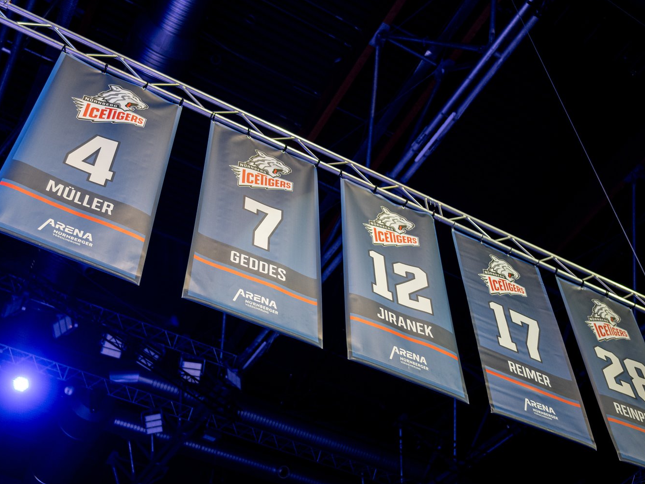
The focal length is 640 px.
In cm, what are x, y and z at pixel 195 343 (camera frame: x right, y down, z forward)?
(-242, 195, 1253)

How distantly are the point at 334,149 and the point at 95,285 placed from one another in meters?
5.58

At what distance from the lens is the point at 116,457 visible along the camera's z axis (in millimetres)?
14031

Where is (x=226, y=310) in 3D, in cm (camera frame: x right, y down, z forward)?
(-64, 46, 437)

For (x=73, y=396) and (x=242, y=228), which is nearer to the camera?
(x=242, y=228)

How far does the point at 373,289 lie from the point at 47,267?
312 inches

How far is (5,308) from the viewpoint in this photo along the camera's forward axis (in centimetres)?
1230

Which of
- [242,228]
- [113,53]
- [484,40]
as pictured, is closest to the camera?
[242,228]

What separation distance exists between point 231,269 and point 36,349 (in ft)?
29.5

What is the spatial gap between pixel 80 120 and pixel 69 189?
0.85m

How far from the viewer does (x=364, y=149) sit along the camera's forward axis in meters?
9.28

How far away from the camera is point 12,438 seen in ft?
45.4

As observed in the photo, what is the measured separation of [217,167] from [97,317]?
22.8 ft

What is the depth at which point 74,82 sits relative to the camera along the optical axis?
18.1ft

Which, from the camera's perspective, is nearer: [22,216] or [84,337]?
[22,216]

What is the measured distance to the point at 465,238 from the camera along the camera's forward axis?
7.02 m

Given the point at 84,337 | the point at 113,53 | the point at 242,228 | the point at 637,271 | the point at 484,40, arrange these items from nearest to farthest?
the point at 242,228 < the point at 113,53 < the point at 484,40 < the point at 637,271 < the point at 84,337

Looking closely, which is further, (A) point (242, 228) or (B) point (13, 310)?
(B) point (13, 310)

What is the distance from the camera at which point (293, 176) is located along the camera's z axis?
20.2 ft

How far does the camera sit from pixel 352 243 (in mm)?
5713

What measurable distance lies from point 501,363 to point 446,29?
474 cm

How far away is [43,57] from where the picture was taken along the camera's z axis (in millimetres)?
8080

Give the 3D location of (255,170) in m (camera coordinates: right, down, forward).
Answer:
(-0.60, -0.64, 5.89)
